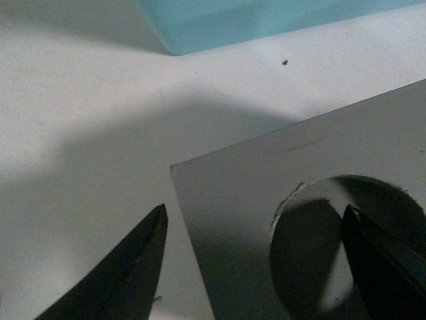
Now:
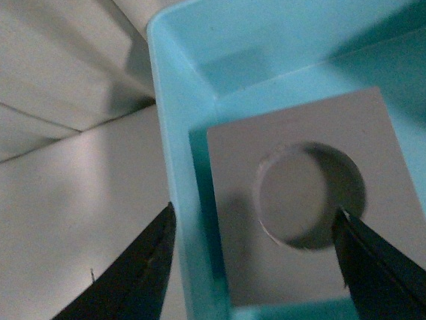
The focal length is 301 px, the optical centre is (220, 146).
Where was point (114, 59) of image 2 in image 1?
out of view
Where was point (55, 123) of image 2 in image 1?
out of view
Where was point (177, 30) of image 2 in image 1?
out of view
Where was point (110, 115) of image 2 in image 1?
out of view
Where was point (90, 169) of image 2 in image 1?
out of view
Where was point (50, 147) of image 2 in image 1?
out of view
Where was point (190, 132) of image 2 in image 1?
moved
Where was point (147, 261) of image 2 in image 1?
on the gripper
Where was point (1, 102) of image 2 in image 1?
out of view
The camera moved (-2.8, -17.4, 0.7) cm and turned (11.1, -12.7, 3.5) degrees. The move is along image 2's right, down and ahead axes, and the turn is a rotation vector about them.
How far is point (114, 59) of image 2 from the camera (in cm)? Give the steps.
Match in image 1: out of view, so can't triangulate
Depth ~ 21.5 cm
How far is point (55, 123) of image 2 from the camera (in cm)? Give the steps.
Match in image 1: out of view, so can't triangulate
Depth ~ 28.1 cm
